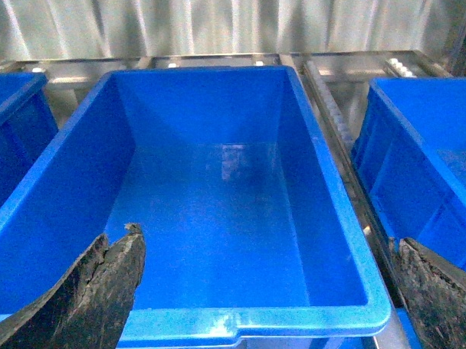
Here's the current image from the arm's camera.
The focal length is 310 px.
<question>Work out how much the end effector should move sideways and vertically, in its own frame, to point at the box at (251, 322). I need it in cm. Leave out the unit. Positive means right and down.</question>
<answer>[-0.3, 12.6]</answer>
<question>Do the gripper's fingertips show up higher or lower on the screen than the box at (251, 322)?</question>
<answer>higher</answer>
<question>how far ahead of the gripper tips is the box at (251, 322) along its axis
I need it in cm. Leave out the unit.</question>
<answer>5.8</answer>
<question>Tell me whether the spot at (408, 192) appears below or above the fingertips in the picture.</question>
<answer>above</answer>
